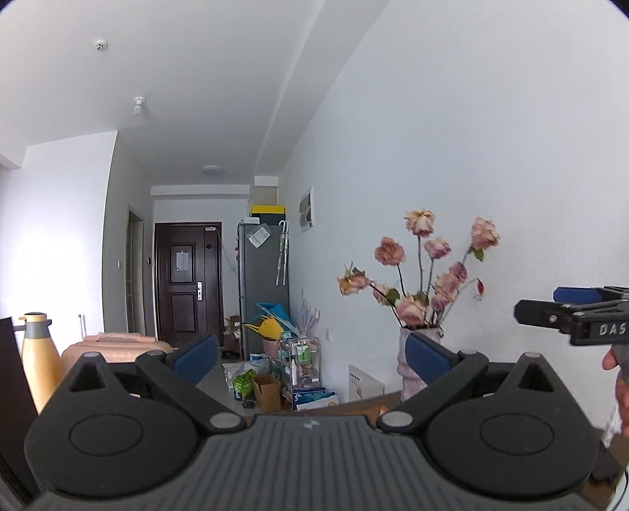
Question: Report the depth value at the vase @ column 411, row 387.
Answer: Maybe 76.6 cm.

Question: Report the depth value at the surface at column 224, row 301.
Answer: Maybe 459.8 cm.

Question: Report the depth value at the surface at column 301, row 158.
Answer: Maybe 272.3 cm.

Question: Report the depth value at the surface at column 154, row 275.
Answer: Maybe 428.4 cm.

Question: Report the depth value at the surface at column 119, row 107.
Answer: Maybe 193.6 cm.

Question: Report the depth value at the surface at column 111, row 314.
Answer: Maybe 243.7 cm.

